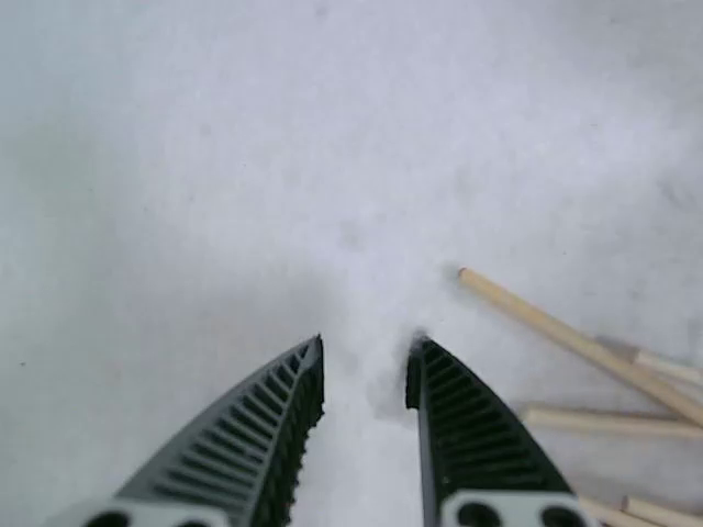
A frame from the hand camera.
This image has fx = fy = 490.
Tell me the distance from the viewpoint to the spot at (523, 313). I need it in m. That's 0.164 meters.
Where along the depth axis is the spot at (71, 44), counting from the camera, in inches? Around 7.6 inches.
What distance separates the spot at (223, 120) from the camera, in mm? About 185 millimeters.
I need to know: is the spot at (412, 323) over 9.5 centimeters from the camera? yes
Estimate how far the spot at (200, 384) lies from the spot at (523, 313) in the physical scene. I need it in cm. That's roughly 11.0 centimeters.
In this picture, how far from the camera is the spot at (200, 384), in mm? The camera is 167 millimeters from the spot at (200, 384).
